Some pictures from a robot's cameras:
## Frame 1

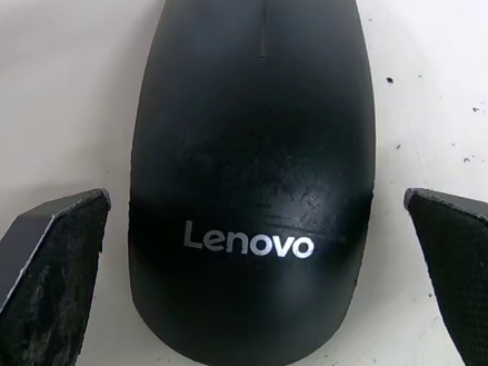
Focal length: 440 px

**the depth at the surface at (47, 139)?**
11.4cm

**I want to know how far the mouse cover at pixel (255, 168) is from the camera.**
9.2cm

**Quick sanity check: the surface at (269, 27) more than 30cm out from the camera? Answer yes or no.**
no

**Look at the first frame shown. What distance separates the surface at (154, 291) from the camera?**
9.2cm

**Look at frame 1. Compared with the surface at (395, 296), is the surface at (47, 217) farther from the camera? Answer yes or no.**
no

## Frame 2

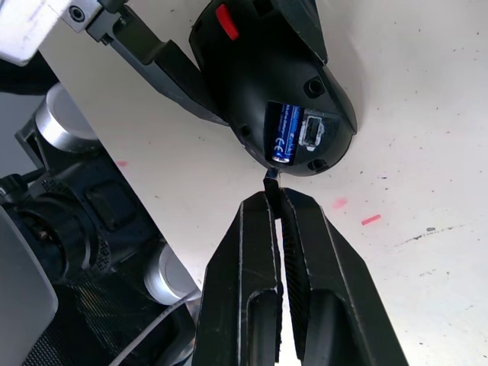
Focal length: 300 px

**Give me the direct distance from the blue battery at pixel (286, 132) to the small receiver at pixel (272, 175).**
5.8cm

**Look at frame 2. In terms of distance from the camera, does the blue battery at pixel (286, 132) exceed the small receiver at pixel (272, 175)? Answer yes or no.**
yes

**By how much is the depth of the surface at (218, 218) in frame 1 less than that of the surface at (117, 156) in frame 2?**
13.4cm

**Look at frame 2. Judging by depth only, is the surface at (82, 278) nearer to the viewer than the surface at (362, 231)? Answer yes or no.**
no

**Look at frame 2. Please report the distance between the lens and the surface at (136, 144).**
21.5cm

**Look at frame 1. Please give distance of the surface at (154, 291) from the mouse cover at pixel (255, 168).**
3.4cm

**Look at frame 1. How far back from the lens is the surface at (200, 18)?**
11.2cm

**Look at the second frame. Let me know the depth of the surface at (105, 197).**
34.4cm

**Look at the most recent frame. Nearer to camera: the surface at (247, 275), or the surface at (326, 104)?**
the surface at (247, 275)

